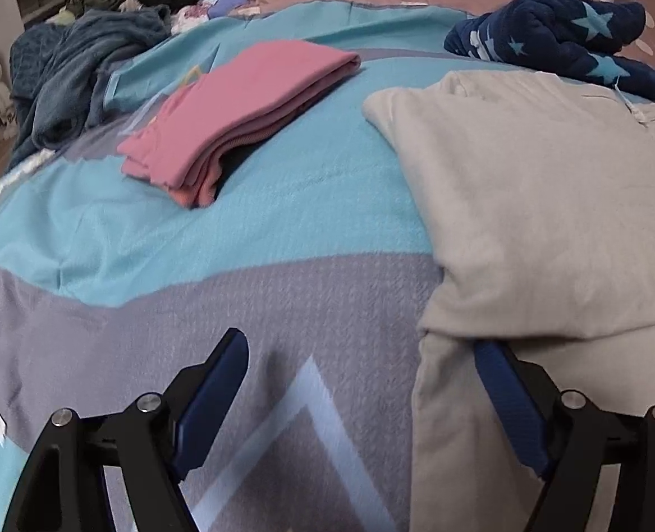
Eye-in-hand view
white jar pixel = not found
depth of the folded pink garment seen at (x=250, y=111) = 0.243 metres
estimated depth of the surface at (x=502, y=96) = 0.205 metres
far object the pale grey garment seen at (x=581, y=211) vs the surface at (x=99, y=180) = the surface at (x=99, y=180)
depth at the navy star-patterned fleece = 0.239 metres
the surface at (x=321, y=162) depth estimate = 0.199 metres
